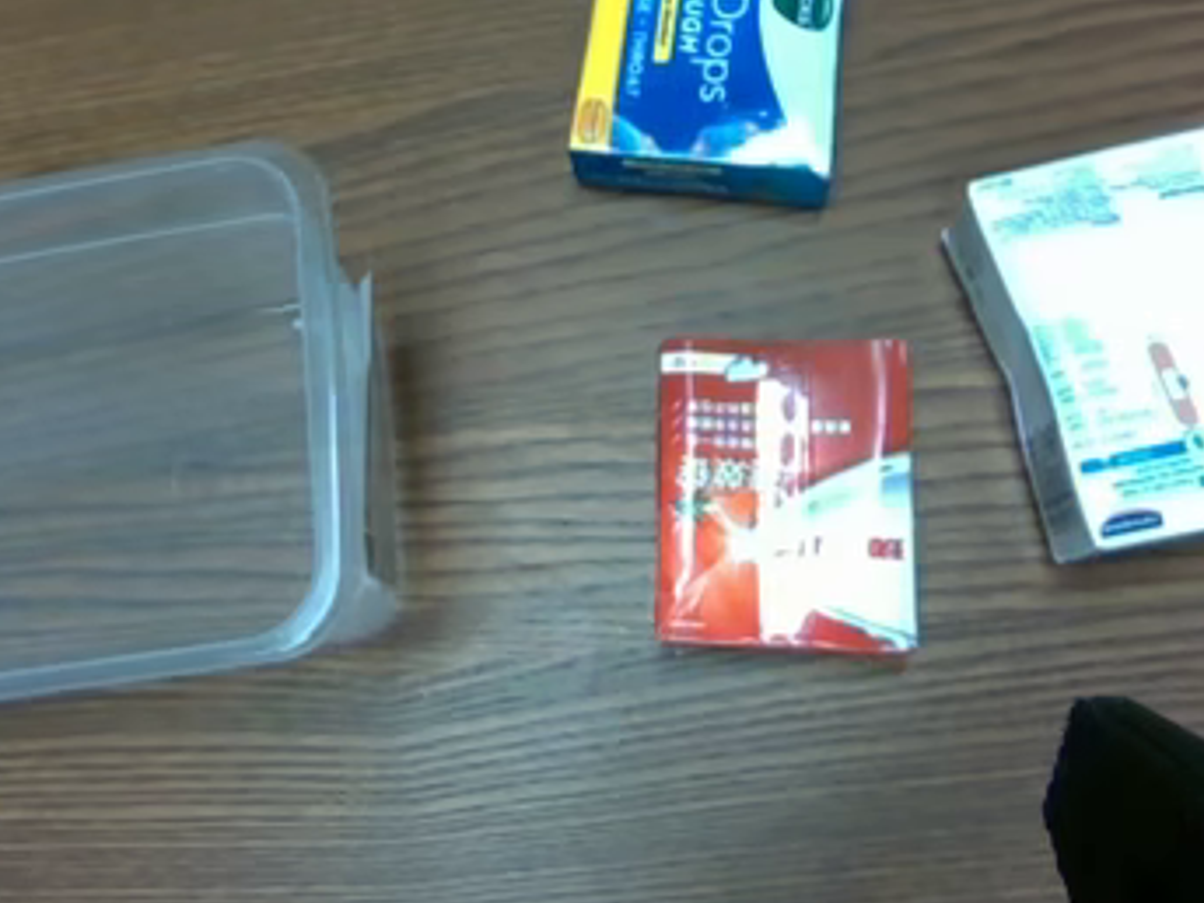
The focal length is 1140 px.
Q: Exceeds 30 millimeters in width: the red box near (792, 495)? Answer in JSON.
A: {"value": true}
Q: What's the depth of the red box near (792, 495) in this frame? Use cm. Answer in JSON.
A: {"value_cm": 31.5}
